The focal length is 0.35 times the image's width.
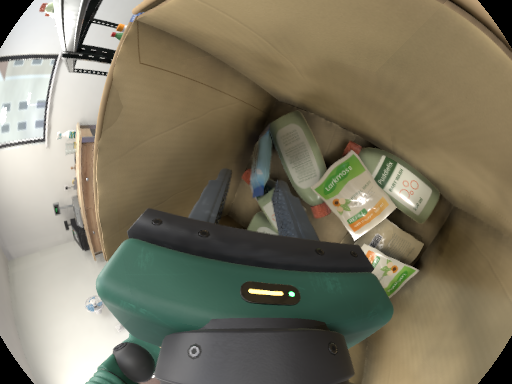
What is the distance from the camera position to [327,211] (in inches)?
10.16

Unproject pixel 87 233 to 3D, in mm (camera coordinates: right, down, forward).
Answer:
(-2023, 498, 1393)

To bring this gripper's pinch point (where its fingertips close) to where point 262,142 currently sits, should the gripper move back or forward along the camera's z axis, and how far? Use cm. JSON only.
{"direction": "forward", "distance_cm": 8.3}

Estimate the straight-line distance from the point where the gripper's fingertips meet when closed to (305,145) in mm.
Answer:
119

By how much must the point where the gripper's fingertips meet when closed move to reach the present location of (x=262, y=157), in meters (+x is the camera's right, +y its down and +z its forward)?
(0.014, -0.045, 0.078)

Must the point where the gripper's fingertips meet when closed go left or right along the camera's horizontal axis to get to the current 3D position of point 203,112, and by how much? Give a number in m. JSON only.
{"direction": "left", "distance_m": 0.058}

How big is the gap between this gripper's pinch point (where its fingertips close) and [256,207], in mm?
172

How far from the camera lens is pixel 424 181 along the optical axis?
0.171 m

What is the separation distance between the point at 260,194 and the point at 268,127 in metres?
0.110

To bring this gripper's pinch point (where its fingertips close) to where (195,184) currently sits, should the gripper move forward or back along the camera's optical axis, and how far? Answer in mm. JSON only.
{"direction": "forward", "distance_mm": 62}

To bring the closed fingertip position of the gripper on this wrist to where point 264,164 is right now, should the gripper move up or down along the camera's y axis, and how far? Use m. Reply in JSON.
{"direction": "up", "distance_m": 0.034}

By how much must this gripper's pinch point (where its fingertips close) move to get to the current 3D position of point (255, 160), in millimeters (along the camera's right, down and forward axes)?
(3, -44, 97)

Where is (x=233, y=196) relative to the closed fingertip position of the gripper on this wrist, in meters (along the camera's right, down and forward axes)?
(-0.044, 0.017, 0.186)

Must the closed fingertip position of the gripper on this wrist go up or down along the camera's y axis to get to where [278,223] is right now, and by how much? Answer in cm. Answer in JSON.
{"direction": "down", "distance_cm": 3.4}

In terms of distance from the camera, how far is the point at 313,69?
0.322 ft

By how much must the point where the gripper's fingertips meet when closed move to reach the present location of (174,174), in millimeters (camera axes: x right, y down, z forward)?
(-97, -14, 17)

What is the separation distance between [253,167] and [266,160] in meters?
0.032

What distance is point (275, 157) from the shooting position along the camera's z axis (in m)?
0.316

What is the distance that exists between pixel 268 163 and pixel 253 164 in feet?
0.117

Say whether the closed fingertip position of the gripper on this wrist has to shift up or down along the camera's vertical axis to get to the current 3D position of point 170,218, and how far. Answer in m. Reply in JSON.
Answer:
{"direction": "down", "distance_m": 0.019}
